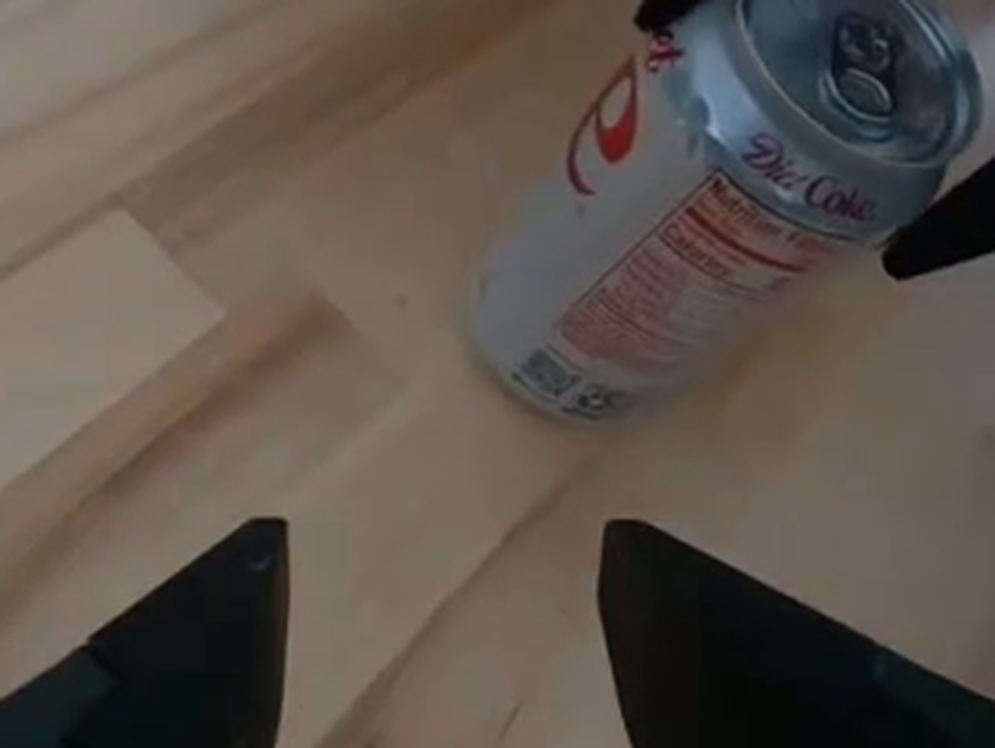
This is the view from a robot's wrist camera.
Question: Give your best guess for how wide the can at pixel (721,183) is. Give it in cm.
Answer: 6 cm

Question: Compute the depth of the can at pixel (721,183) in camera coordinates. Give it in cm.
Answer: 19 cm

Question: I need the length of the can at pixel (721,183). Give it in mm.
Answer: 128 mm

